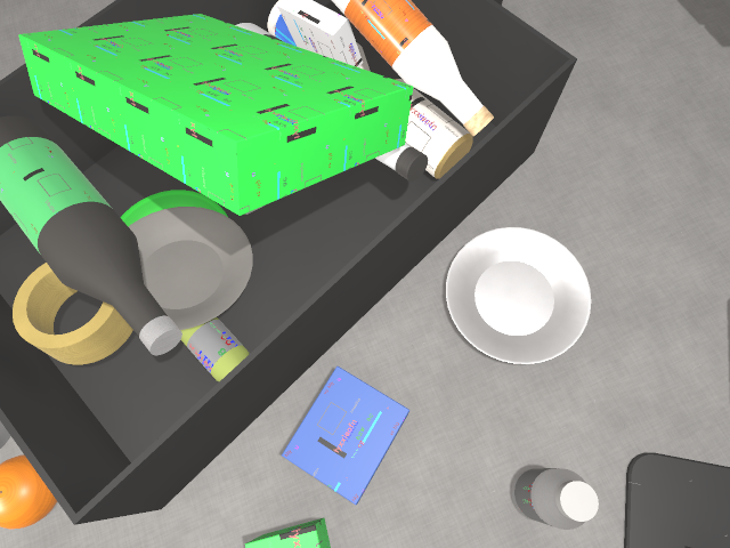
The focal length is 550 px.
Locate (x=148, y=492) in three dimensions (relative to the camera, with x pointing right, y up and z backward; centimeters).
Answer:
(-19.6, -19.8, -49.6)

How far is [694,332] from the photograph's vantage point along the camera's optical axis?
0.614 m

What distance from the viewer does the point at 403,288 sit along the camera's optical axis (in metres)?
0.644

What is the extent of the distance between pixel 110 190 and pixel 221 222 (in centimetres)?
17.1

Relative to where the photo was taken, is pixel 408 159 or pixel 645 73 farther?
pixel 645 73

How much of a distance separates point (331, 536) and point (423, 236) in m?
0.322

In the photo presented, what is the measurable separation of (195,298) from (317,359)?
0.499ft

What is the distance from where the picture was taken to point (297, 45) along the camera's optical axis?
68.4 cm

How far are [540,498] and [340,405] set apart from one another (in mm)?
204

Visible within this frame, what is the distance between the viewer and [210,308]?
59.4cm

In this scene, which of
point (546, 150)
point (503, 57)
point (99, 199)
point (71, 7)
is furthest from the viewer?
point (71, 7)

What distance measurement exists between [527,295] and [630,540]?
0.871 ft

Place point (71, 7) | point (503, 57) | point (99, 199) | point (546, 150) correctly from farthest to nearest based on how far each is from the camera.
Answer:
point (71, 7)
point (546, 150)
point (503, 57)
point (99, 199)

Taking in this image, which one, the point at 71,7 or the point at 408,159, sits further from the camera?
the point at 71,7

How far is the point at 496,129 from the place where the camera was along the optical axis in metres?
0.515

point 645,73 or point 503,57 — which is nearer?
point 503,57

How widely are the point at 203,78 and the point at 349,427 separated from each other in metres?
0.350

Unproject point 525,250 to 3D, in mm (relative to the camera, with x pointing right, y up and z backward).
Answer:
(188, 27, -643)

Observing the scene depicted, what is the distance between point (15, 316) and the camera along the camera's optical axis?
0.525 metres

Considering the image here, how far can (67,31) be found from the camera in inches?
20.53

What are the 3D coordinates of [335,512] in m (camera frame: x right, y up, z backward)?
(-0.030, -0.246, -0.565)

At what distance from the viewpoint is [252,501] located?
1.876 ft

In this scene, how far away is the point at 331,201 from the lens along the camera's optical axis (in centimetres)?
68.3
